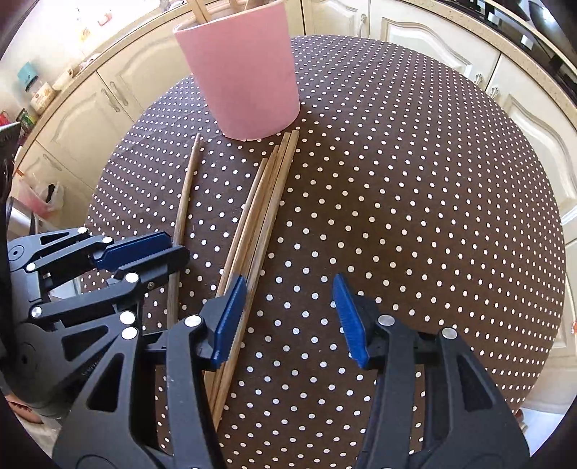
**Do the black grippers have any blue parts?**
Yes, their fingertips are blue.

**For the log: distance between the pink cup at 242,68 and point 415,327 (m)?**
0.199 m

**i need the depth for the pink cup at 242,68
Report lengths in m.**
0.120 m

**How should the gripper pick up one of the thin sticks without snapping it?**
Gently, near its middle

**How far away does point 415,327 sit from the point where this was shot (m)?**
0.108 m

**Determine whether point 421,229 or point 400,146 is closer to the camera.**
point 421,229

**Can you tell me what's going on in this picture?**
Black robotic grippers with blue tips reach over a dark, white-dotted surface where several thin sticks lie near a pink container, with cream cabinets in the background.

